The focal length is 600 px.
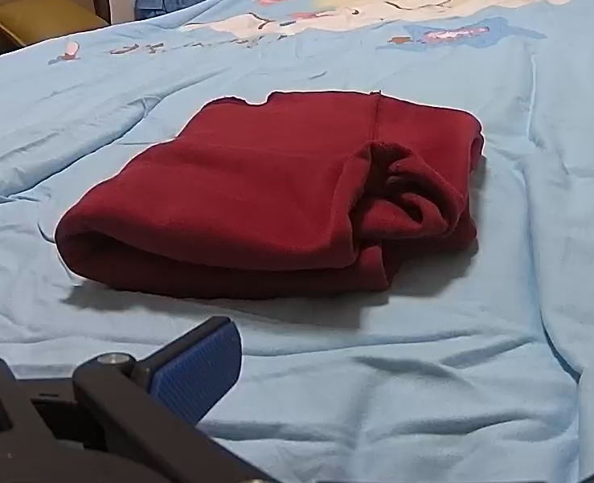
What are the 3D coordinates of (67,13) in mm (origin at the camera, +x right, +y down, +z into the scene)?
(-891, -799, 1985)

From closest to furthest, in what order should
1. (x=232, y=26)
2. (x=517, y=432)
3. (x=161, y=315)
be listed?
(x=517, y=432) → (x=161, y=315) → (x=232, y=26)

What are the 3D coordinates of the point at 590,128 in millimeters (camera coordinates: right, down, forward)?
(257, -99, 474)

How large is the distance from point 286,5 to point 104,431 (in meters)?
1.72

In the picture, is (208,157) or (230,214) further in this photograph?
(208,157)

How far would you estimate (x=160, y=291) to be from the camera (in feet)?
1.12

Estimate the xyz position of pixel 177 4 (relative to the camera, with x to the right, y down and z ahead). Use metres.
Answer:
(-0.656, -1.175, 2.844)

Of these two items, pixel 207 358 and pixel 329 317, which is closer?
pixel 207 358

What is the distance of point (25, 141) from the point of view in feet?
2.11

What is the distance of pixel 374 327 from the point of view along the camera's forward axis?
0.29 meters

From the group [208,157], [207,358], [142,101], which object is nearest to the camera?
[207,358]

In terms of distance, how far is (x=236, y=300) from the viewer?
32.8 cm

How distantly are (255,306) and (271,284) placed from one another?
0.60 inches

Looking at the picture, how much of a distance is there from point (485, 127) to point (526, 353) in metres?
0.30

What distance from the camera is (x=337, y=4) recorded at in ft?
5.36

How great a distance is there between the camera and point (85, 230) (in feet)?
1.11

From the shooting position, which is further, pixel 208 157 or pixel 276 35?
pixel 276 35

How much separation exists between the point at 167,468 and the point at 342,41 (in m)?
1.03

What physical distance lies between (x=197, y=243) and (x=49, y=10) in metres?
2.02

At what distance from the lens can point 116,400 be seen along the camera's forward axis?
0.275 feet

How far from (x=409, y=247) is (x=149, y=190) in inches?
6.25

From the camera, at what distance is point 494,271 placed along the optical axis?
12.52 inches

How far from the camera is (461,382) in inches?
9.75
